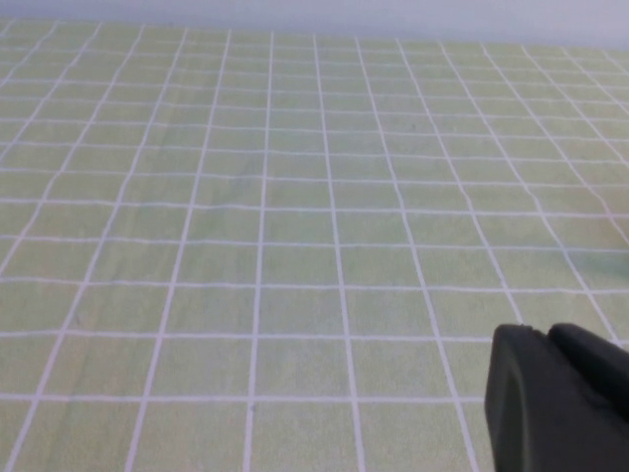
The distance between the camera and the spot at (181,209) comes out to 42 centimeters.
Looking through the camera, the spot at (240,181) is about 46 centimeters away.
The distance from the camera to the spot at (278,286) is 36 centimeters.
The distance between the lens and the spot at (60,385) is 29 centimeters.
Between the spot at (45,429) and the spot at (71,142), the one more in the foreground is the spot at (45,429).
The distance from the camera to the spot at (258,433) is 27 centimeters.
